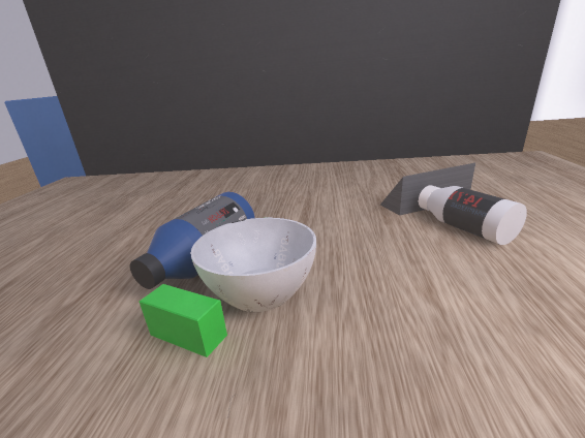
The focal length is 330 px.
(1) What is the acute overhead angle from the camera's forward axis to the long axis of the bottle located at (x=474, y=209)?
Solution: 26 deg
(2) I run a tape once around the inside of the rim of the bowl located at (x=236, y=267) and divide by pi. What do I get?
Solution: 10.2 cm
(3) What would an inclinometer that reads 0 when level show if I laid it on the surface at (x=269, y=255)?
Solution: 58 deg
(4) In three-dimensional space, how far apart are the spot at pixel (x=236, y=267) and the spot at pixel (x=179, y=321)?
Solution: 10.2 cm
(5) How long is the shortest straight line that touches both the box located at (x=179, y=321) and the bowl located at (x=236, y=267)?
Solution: 1.0 cm
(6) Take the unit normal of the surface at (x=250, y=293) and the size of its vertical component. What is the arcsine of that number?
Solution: 19 deg
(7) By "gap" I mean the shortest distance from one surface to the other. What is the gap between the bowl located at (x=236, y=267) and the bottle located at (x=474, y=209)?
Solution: 18.0 cm
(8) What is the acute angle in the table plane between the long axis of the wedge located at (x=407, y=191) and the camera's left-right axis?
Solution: 20 deg
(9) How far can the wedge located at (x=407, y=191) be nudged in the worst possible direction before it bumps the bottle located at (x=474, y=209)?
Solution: 0.7 cm
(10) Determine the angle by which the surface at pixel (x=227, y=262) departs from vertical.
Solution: 31 deg
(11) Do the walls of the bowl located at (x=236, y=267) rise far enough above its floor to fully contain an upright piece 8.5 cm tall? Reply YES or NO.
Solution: NO
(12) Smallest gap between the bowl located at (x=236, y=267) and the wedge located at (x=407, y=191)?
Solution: 17.8 cm
